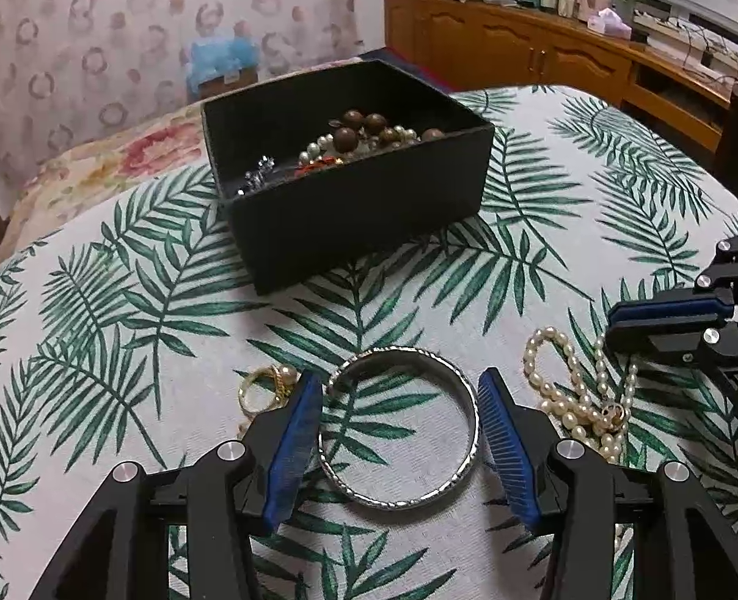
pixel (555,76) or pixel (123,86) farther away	pixel (123,86)
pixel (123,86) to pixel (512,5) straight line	188.7 cm
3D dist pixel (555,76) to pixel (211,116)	137.9 cm
